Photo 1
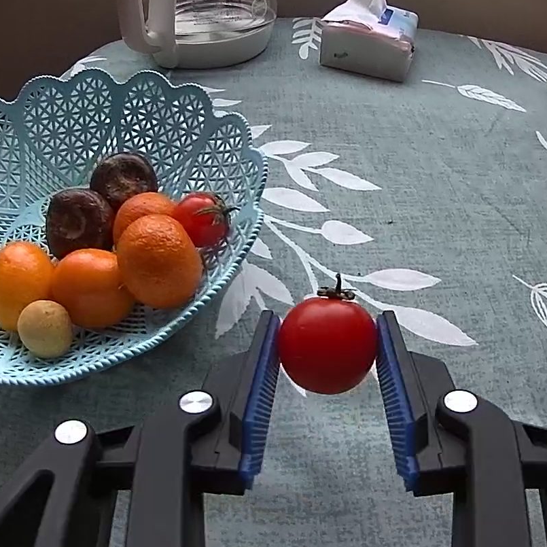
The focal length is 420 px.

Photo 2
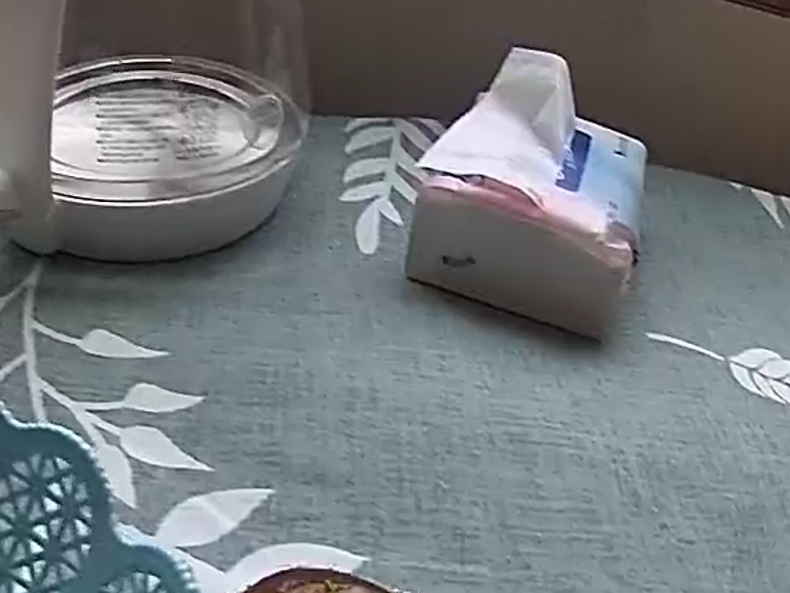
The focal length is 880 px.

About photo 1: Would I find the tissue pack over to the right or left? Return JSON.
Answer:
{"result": "right"}
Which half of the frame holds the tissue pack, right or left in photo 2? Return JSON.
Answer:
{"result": "right"}
